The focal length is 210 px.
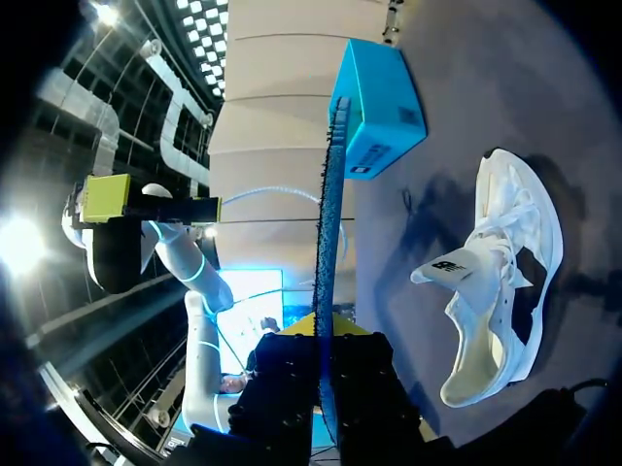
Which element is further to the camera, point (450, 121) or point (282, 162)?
point (282, 162)

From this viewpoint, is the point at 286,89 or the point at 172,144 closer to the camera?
the point at 286,89

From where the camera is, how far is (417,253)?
42.6 cm

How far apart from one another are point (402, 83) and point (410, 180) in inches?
9.32

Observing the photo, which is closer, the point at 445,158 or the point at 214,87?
the point at 445,158

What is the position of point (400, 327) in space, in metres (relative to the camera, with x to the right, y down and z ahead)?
(0.205, 0.240, 0.488)

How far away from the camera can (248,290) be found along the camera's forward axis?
69.59 inches

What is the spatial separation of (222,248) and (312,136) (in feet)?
4.588

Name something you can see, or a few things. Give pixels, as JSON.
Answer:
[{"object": "shoe", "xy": [501, 282]}, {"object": "insole", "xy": [326, 223]}]

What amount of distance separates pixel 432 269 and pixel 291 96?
233.4 centimetres

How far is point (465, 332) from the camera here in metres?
0.169

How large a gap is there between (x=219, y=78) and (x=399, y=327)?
659.1 cm

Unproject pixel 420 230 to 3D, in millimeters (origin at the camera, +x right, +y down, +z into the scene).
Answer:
(208, -18, 412)

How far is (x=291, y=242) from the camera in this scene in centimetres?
192.5

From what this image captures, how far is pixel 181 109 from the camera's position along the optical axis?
383.5 cm

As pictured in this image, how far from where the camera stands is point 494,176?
0.153m

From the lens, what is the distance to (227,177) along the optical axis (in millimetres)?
1696

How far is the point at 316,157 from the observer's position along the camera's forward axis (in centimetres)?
173.2
